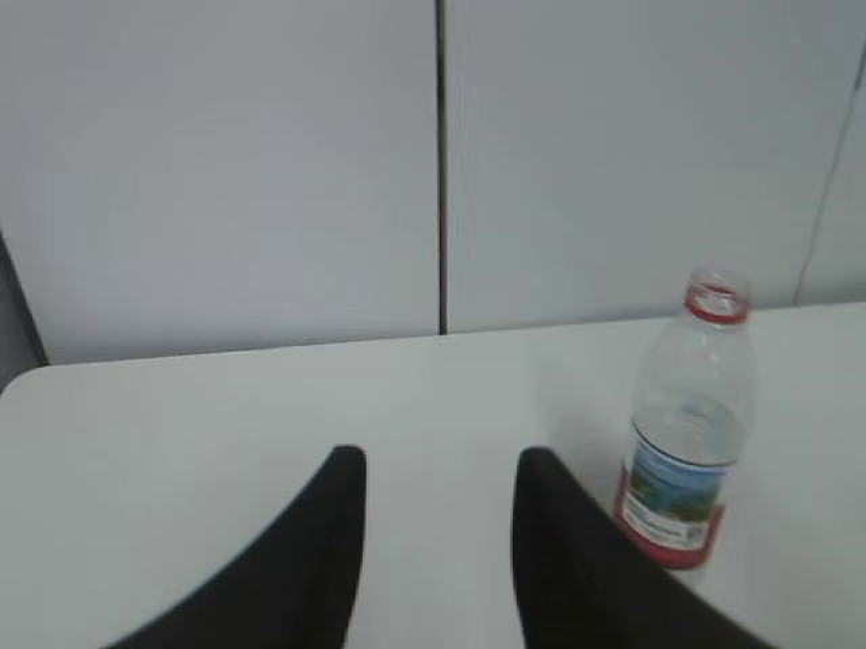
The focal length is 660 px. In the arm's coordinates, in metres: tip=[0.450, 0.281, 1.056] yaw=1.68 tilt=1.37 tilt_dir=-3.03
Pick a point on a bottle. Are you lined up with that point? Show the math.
Bottle: at (682, 433)
Going straight down, the gripper lands: below the image
Offset right in the image ~ 0.125 m
Offset up in the image ~ 0.185 m
Image right, in the arm's axes = (cos(yaw), sin(yaw)) = (cos(1.68), sin(1.68)) = (-0.109, 0.994)
Image up, in the arm's axes = (-sin(yaw), cos(yaw)) = (-0.994, -0.109)
Move = offset right * image right + offset up * image up = 0.125 * (-0.109, 0.994) + 0.185 * (-0.994, -0.109) = (-0.198, 0.104) m
New position = tip + move = (0.450, 0.281) + (-0.198, 0.104) = (0.252, 0.385) m
Length of the move = sqrt((-0.198)**2 + 0.104**2) = 0.224 m
Lined up (within 0.02 m)? 0.224 >= 0.02, so no
